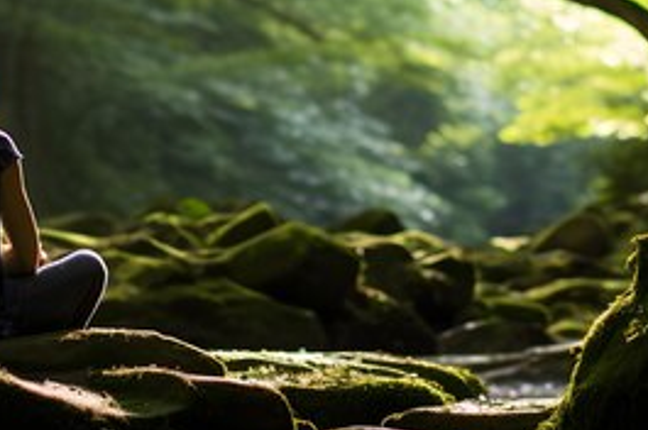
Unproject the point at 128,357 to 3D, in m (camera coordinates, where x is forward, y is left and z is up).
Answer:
(13.45, 0.68, -0.50)

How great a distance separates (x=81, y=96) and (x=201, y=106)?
2.74 meters

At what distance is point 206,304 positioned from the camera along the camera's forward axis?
23.7m

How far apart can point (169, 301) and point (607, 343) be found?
1084 centimetres

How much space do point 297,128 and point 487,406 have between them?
5211cm

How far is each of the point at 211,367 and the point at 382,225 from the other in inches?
911

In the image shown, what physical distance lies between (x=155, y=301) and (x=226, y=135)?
4136cm

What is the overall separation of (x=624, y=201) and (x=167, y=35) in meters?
21.1

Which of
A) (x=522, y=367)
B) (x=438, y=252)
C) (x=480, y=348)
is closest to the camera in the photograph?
(x=522, y=367)

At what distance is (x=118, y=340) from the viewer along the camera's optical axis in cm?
1355

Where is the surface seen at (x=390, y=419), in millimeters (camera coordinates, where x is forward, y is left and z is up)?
(14000, -239, -739)

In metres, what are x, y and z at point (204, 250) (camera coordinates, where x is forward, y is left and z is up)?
(27.73, 0.86, -0.25)

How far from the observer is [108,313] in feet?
77.6

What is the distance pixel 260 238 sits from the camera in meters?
25.6

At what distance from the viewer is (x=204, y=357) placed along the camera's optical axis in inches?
560

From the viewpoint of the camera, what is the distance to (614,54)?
205 ft

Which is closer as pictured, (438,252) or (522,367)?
(522,367)

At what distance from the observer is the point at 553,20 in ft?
235

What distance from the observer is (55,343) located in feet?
43.9

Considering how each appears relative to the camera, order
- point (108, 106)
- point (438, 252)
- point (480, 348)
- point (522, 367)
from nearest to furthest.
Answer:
point (522, 367)
point (480, 348)
point (438, 252)
point (108, 106)

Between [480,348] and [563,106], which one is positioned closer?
[480,348]

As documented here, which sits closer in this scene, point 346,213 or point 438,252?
point 438,252

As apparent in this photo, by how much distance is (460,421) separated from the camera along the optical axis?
541 inches
